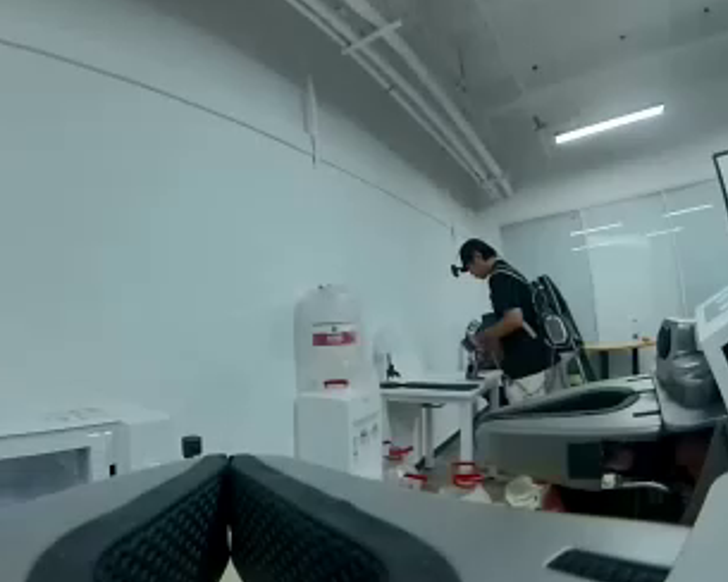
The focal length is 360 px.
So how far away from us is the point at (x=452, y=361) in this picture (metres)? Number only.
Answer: 3.76
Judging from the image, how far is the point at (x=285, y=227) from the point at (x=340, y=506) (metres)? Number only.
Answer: 1.77
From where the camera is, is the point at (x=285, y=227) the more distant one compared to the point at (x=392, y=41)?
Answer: no
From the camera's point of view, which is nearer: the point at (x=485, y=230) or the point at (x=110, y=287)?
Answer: point at (x=110, y=287)
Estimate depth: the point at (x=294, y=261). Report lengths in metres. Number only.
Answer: 1.80
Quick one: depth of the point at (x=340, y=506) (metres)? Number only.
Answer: 0.08
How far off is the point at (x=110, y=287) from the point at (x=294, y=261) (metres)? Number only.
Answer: 0.98
